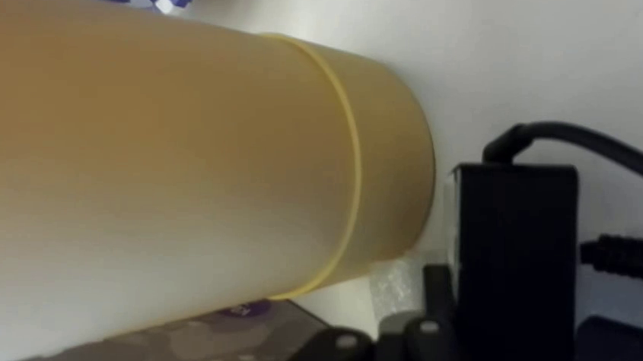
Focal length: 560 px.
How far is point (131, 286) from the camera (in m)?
0.127
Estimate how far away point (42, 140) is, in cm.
10.2
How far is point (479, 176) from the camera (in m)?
0.141
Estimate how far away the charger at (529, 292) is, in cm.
14.2
